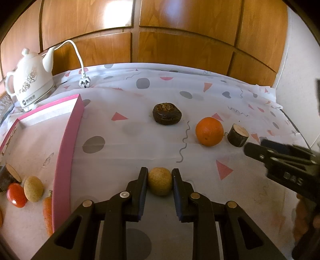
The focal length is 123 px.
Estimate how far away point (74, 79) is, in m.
0.304
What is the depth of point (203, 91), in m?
0.283
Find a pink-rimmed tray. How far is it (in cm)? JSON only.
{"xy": [66, 144], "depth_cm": 10.5}
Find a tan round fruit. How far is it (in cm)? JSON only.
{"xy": [160, 181], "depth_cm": 10.1}
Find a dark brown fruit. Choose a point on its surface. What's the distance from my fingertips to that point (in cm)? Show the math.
Where the fingertips would meet: pixel (158, 171), depth ≈ 13.1 cm
Dark brown fruit: pixel (167, 114), depth ≈ 17.3 cm
Ahead = object depth − fingertip depth = 17.3 − 13.1 = 4.2 cm
Right of the fingertips ≈ 1.2 cm
Down from the fingertips ≈ -7.0 cm
Straight-line distance = √(ahead² + right² + down²) = √(4.2² + 1.2² + (-7.0)²) = 8.3 cm
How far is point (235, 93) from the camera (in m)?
0.299
